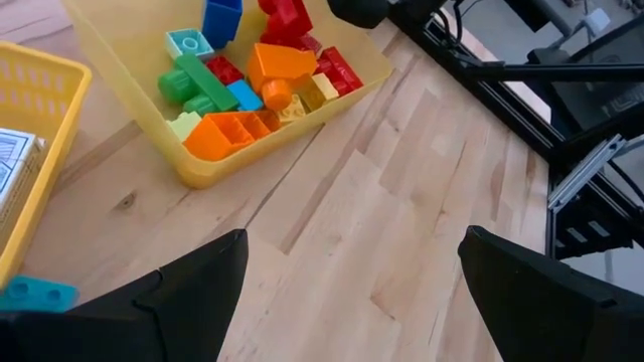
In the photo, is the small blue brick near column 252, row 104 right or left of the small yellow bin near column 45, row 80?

Right.

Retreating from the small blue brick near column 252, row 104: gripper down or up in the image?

Down.

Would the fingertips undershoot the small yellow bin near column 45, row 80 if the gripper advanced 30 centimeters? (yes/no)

No.

